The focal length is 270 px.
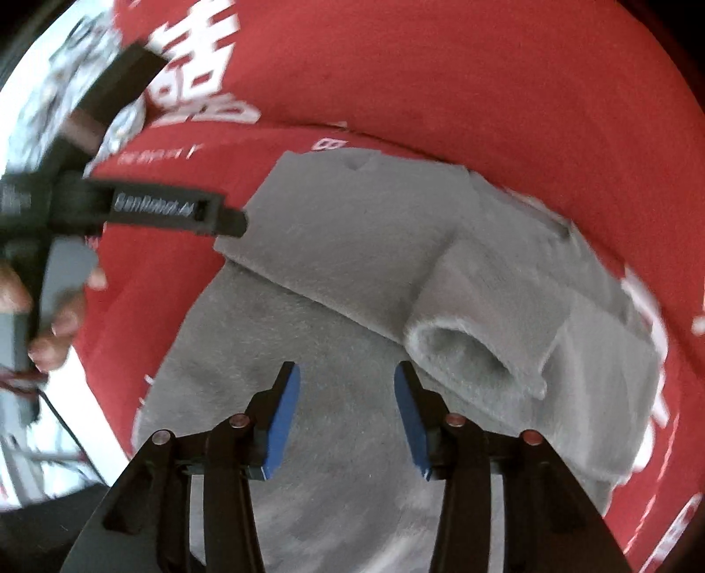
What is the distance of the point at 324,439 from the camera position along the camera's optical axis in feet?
0.53

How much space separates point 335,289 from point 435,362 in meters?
0.09

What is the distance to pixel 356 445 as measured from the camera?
0.518 ft

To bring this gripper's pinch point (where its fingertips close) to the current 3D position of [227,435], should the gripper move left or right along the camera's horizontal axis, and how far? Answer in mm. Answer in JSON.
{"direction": "left", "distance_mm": 39}

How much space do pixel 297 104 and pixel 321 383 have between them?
362 mm

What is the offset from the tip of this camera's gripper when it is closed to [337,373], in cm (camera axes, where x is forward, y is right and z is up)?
(5.2, -0.8, -1.4)

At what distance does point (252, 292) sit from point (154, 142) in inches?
18.55

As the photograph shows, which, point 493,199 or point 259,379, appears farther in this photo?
point 493,199

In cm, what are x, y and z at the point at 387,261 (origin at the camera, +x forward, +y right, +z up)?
(21.8, 3.3, 3.2)

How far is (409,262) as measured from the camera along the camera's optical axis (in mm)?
217

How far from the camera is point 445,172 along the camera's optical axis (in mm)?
263

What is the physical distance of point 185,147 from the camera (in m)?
0.34

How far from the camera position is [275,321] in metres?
0.20

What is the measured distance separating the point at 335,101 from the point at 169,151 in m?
0.30

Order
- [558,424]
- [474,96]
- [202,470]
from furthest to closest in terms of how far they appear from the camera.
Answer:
1. [474,96]
2. [558,424]
3. [202,470]

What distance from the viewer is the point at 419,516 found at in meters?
0.13

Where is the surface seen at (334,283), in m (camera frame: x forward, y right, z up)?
(0.207, -0.010, 0.013)

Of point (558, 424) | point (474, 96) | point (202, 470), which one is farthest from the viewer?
point (474, 96)

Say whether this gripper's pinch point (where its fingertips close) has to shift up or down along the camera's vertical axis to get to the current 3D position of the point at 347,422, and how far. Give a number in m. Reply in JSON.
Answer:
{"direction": "down", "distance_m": 0.044}

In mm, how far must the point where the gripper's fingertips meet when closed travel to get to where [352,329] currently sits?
72

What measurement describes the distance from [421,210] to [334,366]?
0.16m

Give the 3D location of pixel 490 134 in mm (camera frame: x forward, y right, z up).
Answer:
(228, 158, 183)

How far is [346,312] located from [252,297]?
0.252 feet

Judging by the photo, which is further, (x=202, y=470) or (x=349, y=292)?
(x=349, y=292)

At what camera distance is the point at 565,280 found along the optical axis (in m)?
0.20

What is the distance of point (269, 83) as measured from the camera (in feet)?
0.96

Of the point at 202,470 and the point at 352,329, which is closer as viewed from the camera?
the point at 202,470
